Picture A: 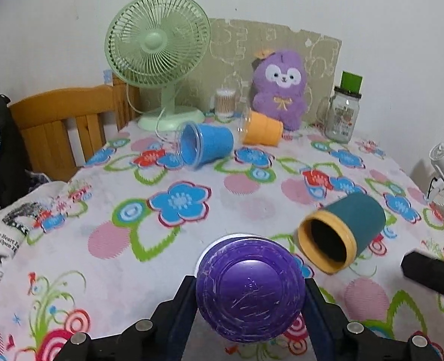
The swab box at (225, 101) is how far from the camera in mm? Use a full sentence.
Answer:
The range from the camera to the swab box at (225, 101) is 615 millimetres.
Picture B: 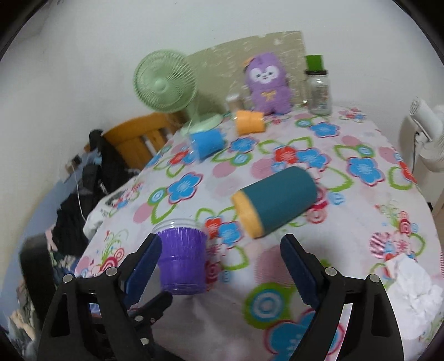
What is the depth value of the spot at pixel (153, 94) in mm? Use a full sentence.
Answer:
The spot at pixel (153, 94) has a depth from the camera of 444 millimetres.
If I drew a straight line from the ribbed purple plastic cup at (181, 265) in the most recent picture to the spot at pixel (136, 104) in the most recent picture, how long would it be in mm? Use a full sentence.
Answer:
The straight-line distance between the ribbed purple plastic cup at (181, 265) in the most recent picture and the spot at pixel (136, 104) in the most recent picture is 853 millimetres.
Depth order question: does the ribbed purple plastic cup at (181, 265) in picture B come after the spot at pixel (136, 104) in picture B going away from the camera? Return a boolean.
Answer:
false
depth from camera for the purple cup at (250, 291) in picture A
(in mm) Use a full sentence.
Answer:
From the lens, the purple cup at (250, 291) in picture A is about 93 millimetres away.
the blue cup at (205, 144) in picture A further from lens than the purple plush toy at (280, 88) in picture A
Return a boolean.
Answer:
false
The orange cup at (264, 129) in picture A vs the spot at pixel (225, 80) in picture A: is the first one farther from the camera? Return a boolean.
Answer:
false
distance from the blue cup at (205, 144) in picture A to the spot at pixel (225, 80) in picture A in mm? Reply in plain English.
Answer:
Straight-line distance, the blue cup at (205, 144) in picture A to the spot at pixel (225, 80) in picture A: 365 millimetres.
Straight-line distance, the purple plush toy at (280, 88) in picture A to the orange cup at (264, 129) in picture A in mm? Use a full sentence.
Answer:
The 3D distance between the purple plush toy at (280, 88) in picture A and the orange cup at (264, 129) in picture A comes to 174 millimetres.
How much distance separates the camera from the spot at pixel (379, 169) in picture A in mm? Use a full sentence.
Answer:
The estimated depth of the spot at pixel (379, 169) in picture A from the camera is 437 millimetres.
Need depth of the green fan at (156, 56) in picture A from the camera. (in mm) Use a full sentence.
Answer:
The green fan at (156, 56) in picture A appears at a camera distance of 405 millimetres.
